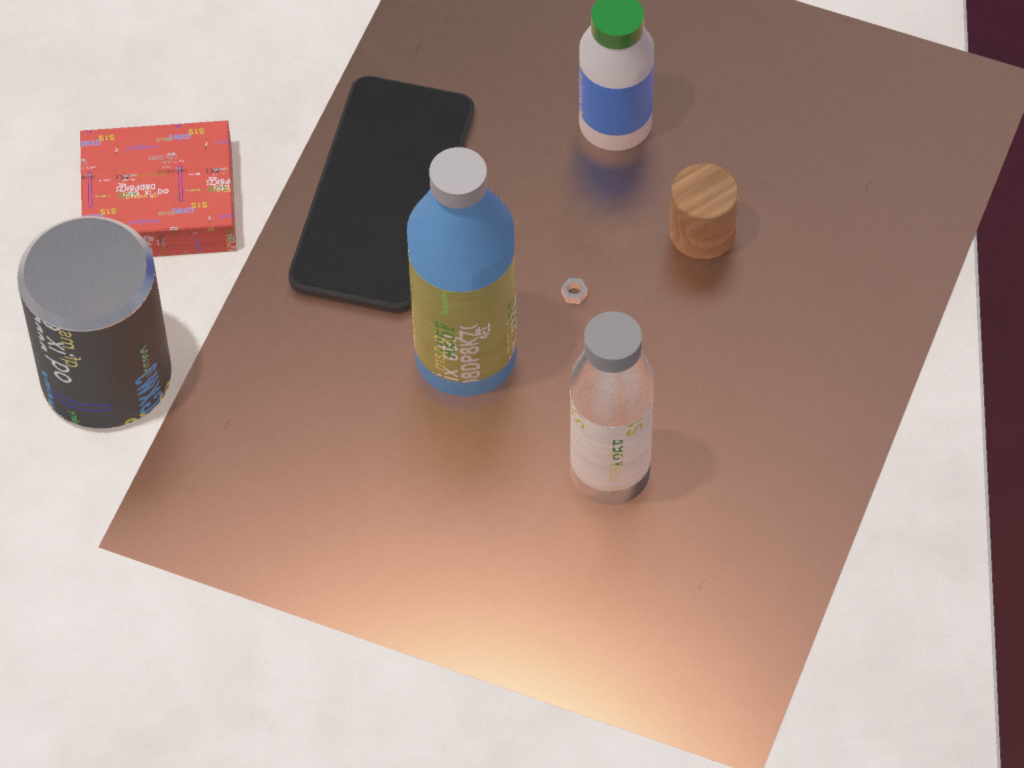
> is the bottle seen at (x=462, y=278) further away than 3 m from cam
No.
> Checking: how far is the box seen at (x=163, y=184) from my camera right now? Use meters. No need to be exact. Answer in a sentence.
The box seen at (x=163, y=184) has a depth from the camera of 2.1 m.
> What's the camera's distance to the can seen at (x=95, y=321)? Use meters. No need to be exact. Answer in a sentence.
The can seen at (x=95, y=321) lies at roughly 2.0 m from the camera.
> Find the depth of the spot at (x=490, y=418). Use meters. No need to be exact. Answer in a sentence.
In this image, the depth of the spot at (x=490, y=418) is roughly 2.1 m.
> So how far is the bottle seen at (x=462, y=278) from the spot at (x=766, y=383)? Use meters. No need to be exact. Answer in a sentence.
The real-world distance between the bottle seen at (x=462, y=278) and the spot at (x=766, y=383) is approximately 0.2 m.
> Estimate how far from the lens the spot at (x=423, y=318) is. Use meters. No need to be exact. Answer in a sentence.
The camera is separated from the spot at (x=423, y=318) by 2.0 m.
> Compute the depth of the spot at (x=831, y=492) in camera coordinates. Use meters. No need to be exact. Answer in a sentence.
In this image, the depth of the spot at (x=831, y=492) is roughly 2.1 m.
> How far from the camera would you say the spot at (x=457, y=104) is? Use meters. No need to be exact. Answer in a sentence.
The estimated depth of the spot at (x=457, y=104) from the camera is 2.2 m.
